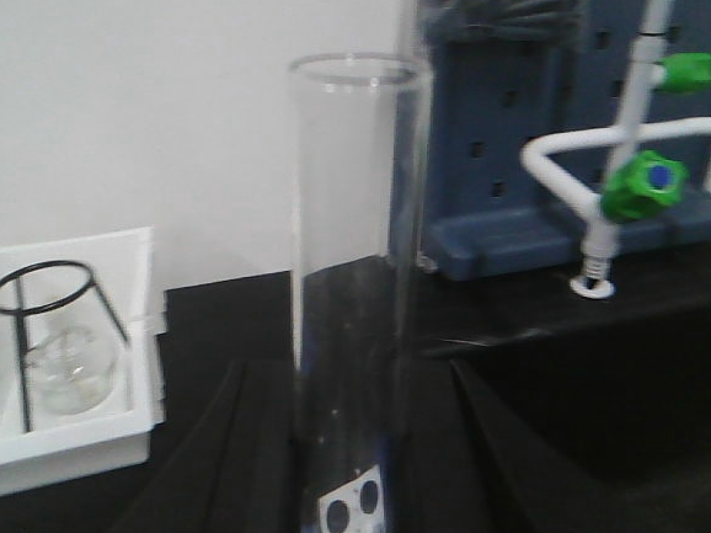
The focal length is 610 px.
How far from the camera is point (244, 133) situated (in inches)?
26.39

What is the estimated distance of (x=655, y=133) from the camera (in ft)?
1.953

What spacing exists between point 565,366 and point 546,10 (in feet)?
1.206

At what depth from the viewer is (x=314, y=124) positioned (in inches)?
3.35

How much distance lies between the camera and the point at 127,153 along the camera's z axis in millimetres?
650

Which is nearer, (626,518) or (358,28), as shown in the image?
(626,518)

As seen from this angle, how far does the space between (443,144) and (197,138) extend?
0.915 feet

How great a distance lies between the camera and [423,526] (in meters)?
0.077

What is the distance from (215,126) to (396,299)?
607 mm

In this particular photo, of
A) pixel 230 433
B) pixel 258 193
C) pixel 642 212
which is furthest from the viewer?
pixel 258 193

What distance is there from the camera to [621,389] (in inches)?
27.71

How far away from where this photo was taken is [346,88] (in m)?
0.084

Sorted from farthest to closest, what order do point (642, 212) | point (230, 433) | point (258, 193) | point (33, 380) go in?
point (258, 193) > point (33, 380) > point (642, 212) > point (230, 433)

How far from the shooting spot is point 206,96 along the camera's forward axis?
64.1 centimetres

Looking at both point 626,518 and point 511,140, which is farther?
point 511,140

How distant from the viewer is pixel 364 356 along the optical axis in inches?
3.67

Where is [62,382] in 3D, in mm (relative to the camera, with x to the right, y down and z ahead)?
(-249, 98, 525)

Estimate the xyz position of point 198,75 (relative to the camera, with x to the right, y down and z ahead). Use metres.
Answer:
(-0.163, -0.199, 0.628)

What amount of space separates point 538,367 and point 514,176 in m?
0.240

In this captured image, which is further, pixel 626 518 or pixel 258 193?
pixel 258 193

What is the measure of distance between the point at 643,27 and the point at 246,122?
15.83 inches

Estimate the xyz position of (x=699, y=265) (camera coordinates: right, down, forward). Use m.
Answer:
(0.401, -0.002, 0.722)

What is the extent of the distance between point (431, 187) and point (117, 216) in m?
0.361
